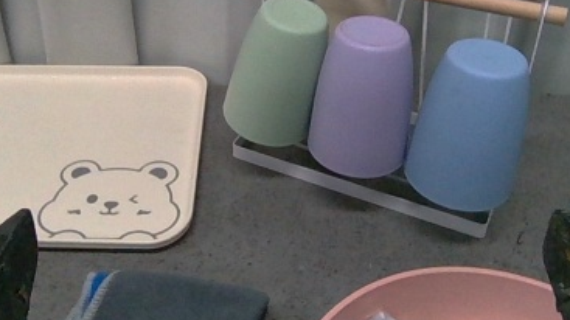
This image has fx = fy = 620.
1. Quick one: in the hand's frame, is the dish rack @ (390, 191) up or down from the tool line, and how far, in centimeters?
Down by 25.7cm.
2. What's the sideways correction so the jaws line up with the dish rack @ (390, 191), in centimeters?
Right by 12.4cm.
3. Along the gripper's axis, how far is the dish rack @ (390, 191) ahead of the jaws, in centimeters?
31.8cm.
